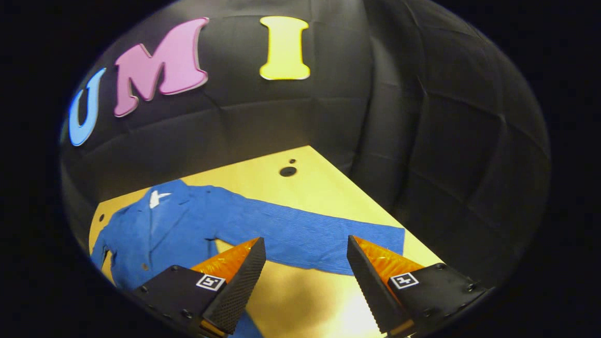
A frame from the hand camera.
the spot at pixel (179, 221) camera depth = 29.7 centimetres.
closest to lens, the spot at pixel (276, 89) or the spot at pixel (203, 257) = The spot at pixel (203, 257).
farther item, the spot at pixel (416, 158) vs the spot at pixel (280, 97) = The spot at pixel (416, 158).
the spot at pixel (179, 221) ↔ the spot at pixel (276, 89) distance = 50.5 centimetres.
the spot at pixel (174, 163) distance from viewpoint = 46.1 centimetres.
